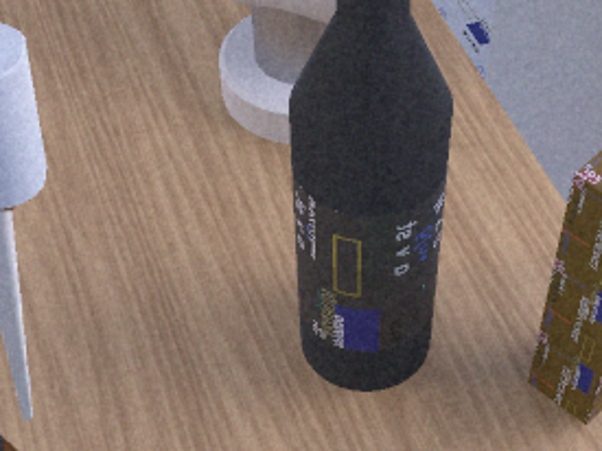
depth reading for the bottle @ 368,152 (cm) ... 52.5
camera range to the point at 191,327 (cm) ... 70.0
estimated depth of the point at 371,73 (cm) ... 50.9
